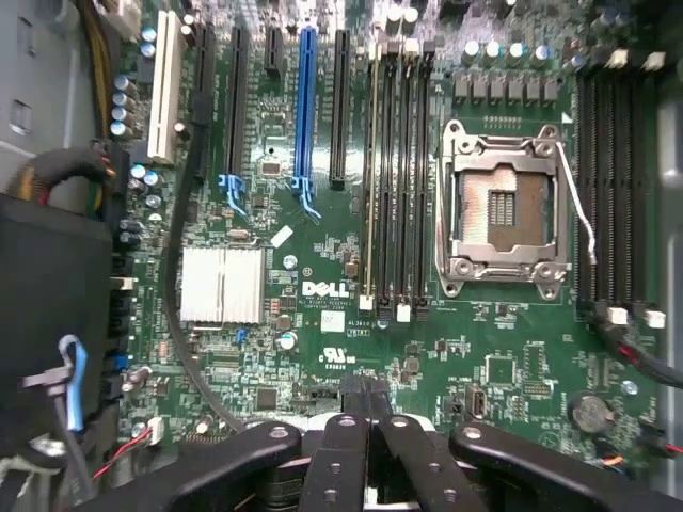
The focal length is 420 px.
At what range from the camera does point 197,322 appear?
0.239 metres

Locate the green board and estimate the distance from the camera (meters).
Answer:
[352, 308], 0.241 meters

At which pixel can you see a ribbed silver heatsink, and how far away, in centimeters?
(221,286), 23.5 centimeters

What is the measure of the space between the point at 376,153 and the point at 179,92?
0.403 feet

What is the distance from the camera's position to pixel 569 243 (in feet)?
0.790

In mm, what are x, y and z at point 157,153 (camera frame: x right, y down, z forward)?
(-103, -61, 236)

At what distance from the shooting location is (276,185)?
0.246m

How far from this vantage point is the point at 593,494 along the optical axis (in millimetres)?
78

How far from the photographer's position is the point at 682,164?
0.232 metres

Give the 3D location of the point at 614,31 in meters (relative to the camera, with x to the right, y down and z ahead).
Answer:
(0.164, -0.138, 0.249)

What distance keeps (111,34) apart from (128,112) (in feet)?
0.145

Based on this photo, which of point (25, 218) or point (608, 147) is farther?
point (608, 147)

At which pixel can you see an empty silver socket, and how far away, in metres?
[502,208], 0.242 metres

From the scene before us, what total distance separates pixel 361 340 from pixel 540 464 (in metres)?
0.155

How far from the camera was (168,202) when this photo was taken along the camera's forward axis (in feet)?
0.808

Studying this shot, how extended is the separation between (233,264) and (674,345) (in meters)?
0.249

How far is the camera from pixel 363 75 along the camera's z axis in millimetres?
249

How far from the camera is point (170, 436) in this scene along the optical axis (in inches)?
9.37

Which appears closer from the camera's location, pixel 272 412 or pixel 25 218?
pixel 25 218
